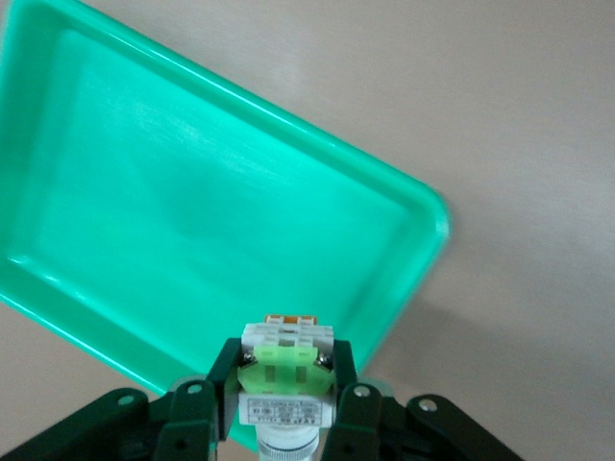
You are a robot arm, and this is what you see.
Comparing the green block at column 288, row 379 with the green tray at column 192, row 192, the object at greater depth is the green tray.
The camera sees the spot at pixel column 383, row 225 at a depth of 10.5 inches.
Along the camera's viewing axis, the spot at pixel column 61, row 344 is 13.6 inches out.
From where the picture was taken, the spot at pixel column 168, row 428 is about 3.6 inches away.
The spot at pixel column 49, row 304 has a depth from the camera of 12.7 inches.
